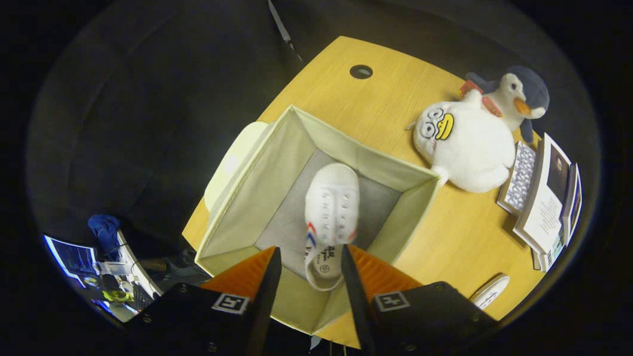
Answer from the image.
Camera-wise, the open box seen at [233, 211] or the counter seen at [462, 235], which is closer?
open box
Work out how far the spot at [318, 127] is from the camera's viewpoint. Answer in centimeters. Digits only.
24.9
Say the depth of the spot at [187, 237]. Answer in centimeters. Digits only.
40.3
